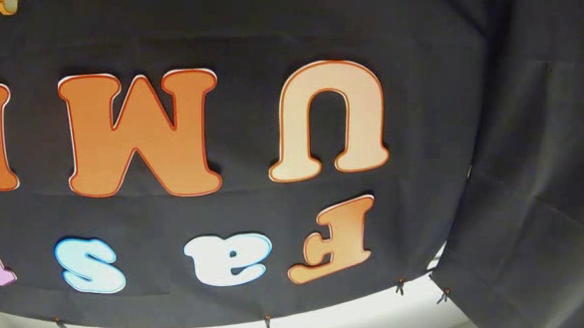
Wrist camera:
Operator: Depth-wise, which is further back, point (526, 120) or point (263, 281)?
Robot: Point (263, 281).
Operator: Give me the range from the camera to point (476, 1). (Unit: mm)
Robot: About 712mm.
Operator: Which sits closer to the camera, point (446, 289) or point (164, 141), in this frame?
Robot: Point (164, 141).
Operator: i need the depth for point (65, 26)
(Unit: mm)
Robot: About 515mm.
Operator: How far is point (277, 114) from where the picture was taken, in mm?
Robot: About 735mm.
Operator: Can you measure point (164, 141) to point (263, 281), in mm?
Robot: About 593mm.
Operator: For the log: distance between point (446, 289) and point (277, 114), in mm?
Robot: About 1089mm.
